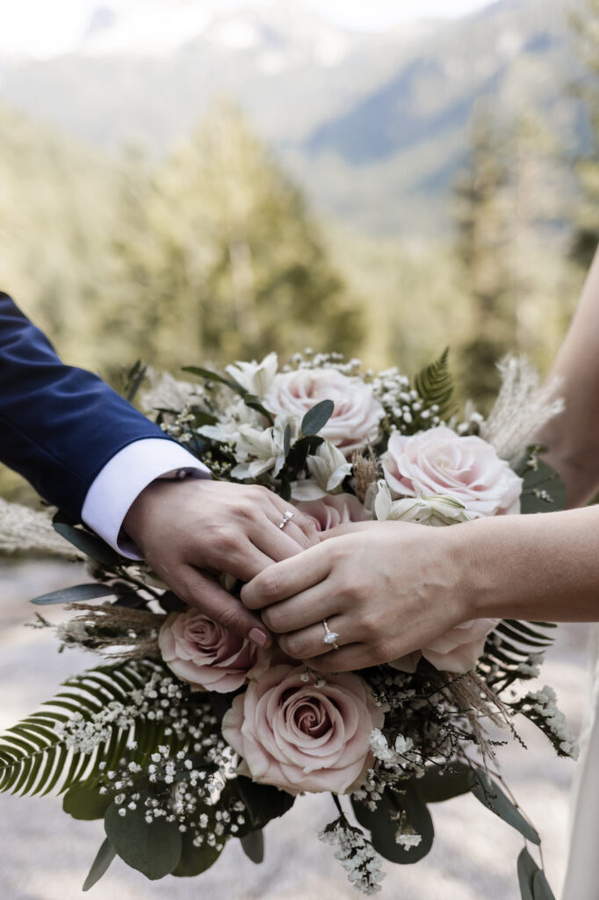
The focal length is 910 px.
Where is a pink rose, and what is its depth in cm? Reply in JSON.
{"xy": [303, 729], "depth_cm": 49.5}
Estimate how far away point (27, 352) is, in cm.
58.8
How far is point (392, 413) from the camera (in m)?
0.60
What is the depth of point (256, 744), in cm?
48.5
